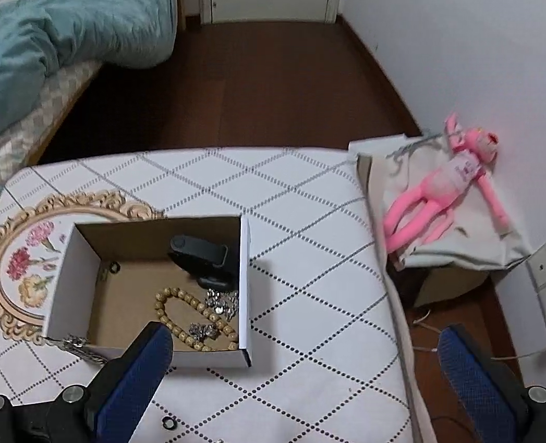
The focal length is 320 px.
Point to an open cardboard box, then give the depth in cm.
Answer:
(69, 281), 26.1 cm

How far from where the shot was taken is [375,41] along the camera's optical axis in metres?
1.394

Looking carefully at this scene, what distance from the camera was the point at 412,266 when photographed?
57.1 cm

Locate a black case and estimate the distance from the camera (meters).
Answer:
(202,260), 0.282 meters

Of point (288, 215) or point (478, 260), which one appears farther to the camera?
point (478, 260)

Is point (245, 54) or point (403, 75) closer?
point (403, 75)

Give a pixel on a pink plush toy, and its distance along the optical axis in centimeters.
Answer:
(448, 187), 68.3 centimeters

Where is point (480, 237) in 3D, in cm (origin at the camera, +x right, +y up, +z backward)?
(48.3, -3.4, -64.2)

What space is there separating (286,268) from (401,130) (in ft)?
3.575

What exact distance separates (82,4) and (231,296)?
0.858 meters

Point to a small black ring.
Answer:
(113, 268)

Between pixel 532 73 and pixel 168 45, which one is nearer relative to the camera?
pixel 532 73

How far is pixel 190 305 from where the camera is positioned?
30.4 cm

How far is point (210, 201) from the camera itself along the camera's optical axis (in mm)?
385

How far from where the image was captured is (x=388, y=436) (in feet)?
0.743

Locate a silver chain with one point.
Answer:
[80,347]

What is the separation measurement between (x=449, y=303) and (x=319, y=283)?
0.616 meters

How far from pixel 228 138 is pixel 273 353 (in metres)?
0.964

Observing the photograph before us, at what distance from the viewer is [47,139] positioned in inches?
23.18

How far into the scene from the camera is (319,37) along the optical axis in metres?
1.732

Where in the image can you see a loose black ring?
[169,424]

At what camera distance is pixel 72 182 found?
40.6cm

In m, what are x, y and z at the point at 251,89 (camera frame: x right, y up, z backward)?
(-0.103, 0.581, -1.334)
